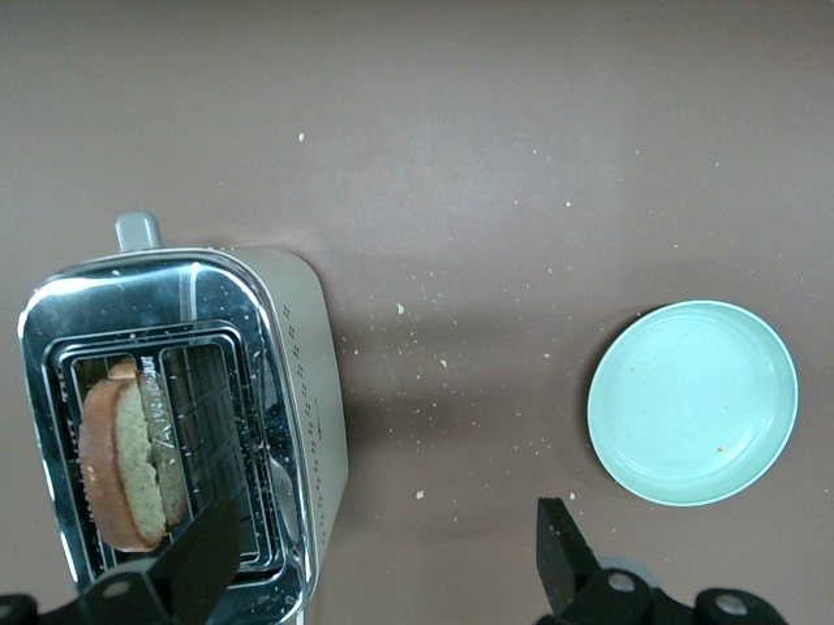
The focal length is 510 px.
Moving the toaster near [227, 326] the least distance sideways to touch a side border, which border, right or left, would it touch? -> left
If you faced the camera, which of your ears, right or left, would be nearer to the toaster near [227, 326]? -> right
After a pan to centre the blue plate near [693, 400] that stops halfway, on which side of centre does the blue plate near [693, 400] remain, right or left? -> right
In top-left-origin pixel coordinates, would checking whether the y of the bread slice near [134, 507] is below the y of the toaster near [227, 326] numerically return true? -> no
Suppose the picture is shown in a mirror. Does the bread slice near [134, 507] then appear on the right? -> yes
